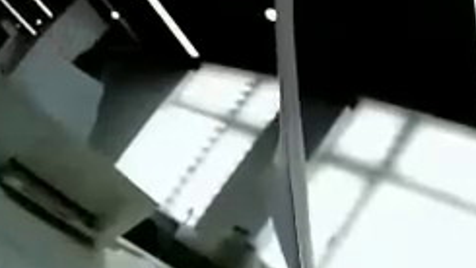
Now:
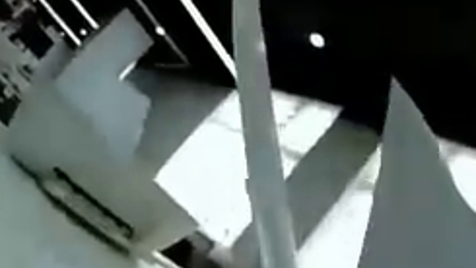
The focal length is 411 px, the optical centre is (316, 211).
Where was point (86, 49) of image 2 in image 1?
[42, 39]
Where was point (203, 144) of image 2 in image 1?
[163, 126]
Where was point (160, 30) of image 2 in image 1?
[115, 14]
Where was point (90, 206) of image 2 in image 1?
[49, 196]
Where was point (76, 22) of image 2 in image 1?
[31, 12]
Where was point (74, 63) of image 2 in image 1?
[31, 53]
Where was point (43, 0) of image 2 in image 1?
out of view
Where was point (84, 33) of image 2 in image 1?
[39, 23]
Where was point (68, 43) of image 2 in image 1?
[24, 34]
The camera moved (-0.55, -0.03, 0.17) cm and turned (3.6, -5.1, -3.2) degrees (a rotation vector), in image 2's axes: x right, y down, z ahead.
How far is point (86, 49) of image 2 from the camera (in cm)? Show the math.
Match in image 1: (42, 39)
Lens distortion: too large to triangulate
Depth by eye ≈ 455.2 cm
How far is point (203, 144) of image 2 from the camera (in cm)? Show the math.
Match in image 1: (163, 126)
Lens distortion: too large to triangulate
Depth by eye ≈ 453.7 cm
